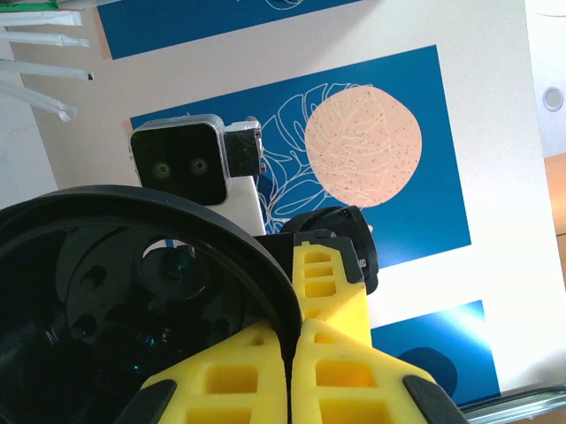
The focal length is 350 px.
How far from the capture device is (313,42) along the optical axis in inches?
26.43

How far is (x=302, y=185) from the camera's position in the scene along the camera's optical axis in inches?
27.69

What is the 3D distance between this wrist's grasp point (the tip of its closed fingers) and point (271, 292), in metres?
0.022

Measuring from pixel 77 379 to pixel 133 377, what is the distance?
0.018 m

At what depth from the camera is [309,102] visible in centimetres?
68.5

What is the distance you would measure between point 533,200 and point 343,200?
0.418 m

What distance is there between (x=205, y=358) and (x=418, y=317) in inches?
30.51

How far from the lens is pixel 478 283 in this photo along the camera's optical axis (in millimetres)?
754

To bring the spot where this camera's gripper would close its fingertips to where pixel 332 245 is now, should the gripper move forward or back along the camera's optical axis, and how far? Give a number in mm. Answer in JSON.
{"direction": "forward", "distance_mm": 59}

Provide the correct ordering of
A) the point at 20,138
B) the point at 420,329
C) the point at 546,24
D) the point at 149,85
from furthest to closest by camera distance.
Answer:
the point at 546,24 > the point at 420,329 > the point at 149,85 > the point at 20,138

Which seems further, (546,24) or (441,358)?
(546,24)

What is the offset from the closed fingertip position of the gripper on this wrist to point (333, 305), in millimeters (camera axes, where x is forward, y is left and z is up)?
(15, -14, 6)

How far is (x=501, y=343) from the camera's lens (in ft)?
2.544

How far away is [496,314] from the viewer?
766 millimetres

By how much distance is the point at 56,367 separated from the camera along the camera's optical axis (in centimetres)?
10.0

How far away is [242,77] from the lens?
0.673m

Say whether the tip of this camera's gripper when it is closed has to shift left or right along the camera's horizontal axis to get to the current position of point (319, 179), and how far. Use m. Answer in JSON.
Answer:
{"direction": "right", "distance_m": 0.071}

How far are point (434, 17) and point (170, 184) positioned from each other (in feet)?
2.351

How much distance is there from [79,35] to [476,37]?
0.768m

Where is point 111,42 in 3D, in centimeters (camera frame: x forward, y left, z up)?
(64.9, 32.3, 31.8)

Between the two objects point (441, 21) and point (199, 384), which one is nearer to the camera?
point (199, 384)

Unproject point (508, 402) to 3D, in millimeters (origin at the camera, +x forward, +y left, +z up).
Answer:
(775, -506, -430)

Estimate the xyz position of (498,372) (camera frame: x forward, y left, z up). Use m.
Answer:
(0.783, -0.489, -0.367)

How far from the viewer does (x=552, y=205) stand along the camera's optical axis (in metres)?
0.747

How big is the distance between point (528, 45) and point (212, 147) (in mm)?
809

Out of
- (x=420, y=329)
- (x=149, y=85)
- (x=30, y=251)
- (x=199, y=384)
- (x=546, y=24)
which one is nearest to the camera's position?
(x=199, y=384)

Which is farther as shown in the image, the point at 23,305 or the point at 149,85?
the point at 149,85
